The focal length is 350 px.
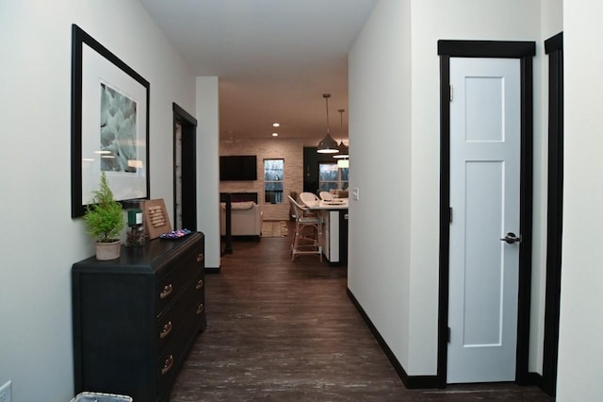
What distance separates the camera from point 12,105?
4.56 feet

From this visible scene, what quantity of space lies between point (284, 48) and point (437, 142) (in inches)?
90.4

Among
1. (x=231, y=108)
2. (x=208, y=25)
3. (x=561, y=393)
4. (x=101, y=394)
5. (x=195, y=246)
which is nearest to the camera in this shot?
(x=561, y=393)

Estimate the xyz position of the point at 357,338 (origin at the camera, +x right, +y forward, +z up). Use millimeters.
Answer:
(463, 2906, -1131)

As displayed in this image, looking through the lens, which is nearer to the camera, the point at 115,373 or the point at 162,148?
the point at 115,373

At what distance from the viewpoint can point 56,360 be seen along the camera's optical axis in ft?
5.48

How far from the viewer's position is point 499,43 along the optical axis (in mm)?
2162

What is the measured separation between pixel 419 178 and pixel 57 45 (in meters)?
2.02

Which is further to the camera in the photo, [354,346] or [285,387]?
[354,346]

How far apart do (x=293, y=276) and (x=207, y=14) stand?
130 inches

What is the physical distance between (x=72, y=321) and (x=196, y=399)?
0.82 m

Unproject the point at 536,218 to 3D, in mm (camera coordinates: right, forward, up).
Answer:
(1477, 2213, -110)

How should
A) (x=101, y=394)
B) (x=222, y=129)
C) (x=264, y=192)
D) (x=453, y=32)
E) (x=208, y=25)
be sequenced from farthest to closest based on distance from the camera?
(x=264, y=192), (x=222, y=129), (x=208, y=25), (x=453, y=32), (x=101, y=394)

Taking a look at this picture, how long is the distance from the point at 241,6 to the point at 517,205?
8.25 ft

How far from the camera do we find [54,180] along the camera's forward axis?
65.0 inches

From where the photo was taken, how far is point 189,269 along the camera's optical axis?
8.19 ft

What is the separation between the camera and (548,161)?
85.1 inches

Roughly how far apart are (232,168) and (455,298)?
1005 cm

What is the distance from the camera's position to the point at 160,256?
1.97m

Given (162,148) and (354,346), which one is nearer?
(354,346)

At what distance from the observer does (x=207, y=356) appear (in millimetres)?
2586

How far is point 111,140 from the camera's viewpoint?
7.30ft

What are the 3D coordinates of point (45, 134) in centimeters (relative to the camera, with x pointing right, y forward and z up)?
(-116, 159, 30)
